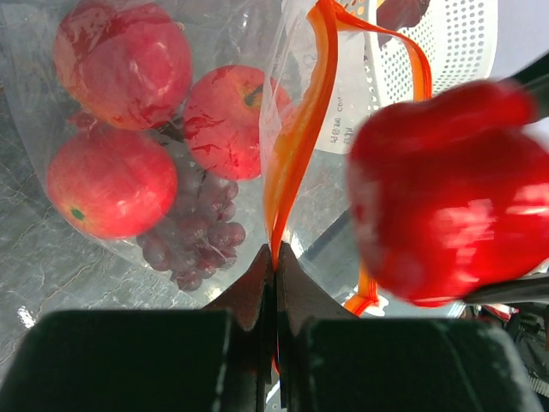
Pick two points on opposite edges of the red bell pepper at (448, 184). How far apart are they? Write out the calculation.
Real size ~ 6.5 cm
Edge pixels: (426, 100), (476, 287)
Apparent size = sqrt((476 - 426)**2 + (287 - 100)**2) = 194 px
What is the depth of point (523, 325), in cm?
325.1
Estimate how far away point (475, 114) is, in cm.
9.7
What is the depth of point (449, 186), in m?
0.098
